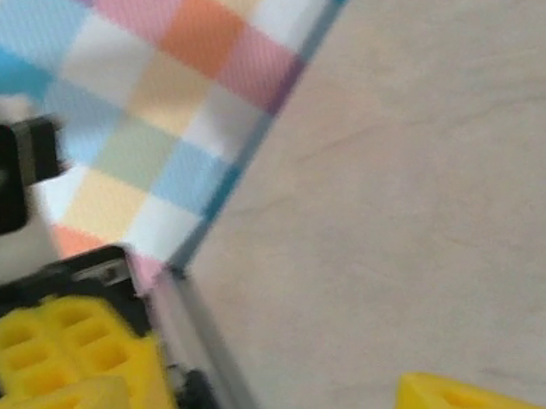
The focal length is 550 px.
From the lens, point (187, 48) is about 69.4 cm away.
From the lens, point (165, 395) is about 15.7 cm away.
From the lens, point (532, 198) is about 38.1 cm away.
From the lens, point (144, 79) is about 68.7 cm away.
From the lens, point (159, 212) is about 76.8 cm away.
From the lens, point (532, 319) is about 34.9 cm away.
